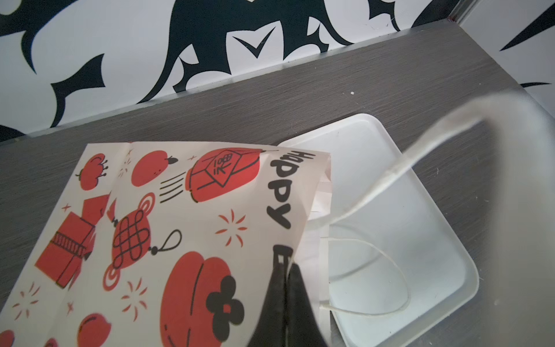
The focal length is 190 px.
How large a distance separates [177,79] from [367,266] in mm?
455

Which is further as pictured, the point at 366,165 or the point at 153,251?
the point at 366,165

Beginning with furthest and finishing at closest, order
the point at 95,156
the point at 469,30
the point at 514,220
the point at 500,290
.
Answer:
1. the point at 469,30
2. the point at 514,220
3. the point at 500,290
4. the point at 95,156

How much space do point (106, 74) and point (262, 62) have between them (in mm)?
279

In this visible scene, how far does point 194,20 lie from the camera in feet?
1.023

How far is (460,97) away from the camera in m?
0.420

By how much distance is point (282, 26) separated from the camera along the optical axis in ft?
1.245

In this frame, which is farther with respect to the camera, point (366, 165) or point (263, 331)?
point (366, 165)

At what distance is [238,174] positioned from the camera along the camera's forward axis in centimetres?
13.8

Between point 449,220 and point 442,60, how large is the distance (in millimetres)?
364

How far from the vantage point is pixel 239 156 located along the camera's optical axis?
146 millimetres

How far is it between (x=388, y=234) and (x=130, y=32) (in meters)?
0.489

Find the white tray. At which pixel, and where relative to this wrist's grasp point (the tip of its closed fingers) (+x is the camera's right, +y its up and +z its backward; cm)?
(405, 210), offset (19.8, -1.7, -22.2)

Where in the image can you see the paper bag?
(180,225)

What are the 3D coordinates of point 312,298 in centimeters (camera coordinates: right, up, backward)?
(1.7, -7.4, -11.6)

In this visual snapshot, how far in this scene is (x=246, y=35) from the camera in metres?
0.366

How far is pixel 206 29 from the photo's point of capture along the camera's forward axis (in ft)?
1.082

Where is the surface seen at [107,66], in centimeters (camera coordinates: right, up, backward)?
(-28.8, 15.2, -31.4)

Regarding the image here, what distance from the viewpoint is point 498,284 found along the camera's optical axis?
286 mm
